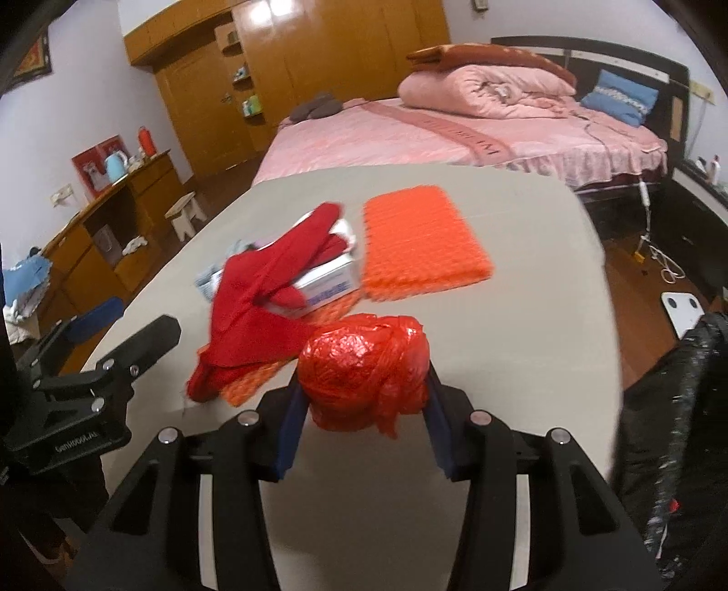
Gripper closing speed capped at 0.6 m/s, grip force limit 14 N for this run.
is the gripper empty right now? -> no, it's holding something red
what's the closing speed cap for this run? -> The closing speed is capped at 0.6 m/s.
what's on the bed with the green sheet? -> sheet is pink, with folded bedding and a blue pillow
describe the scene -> A gripper holds a crumpled red plastic bundle over a pale table with red and orange cloths and a box, with a pink bed and wooden furniture behind.
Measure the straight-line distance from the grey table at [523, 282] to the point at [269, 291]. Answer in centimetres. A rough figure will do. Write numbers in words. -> nineteen centimetres
